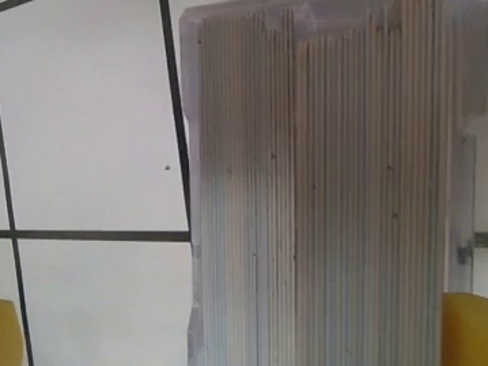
Q: in the gripper frame, how should the end effector translate to align with the credit cards near (320, 217)? Report lengths in cm. Round it. Leave out the unit. Use signs: + is right and up.
=> (2, 1)
